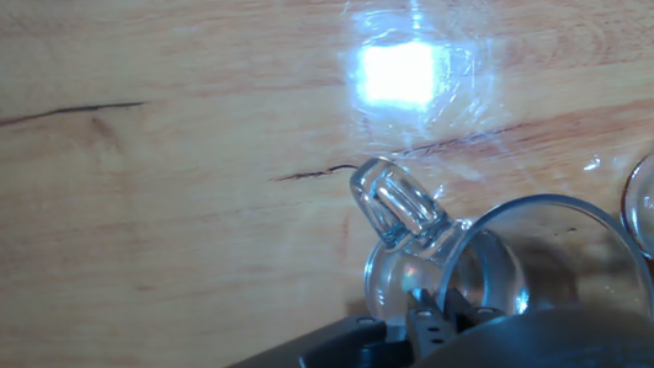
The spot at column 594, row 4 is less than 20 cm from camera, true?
Nope
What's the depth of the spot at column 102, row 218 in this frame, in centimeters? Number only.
39.3
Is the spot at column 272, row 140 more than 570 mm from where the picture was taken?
Nope
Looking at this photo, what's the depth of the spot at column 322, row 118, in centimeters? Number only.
36.3
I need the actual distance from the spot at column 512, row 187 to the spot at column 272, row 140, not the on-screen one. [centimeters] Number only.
15.7
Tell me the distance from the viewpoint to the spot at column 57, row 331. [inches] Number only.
15.9
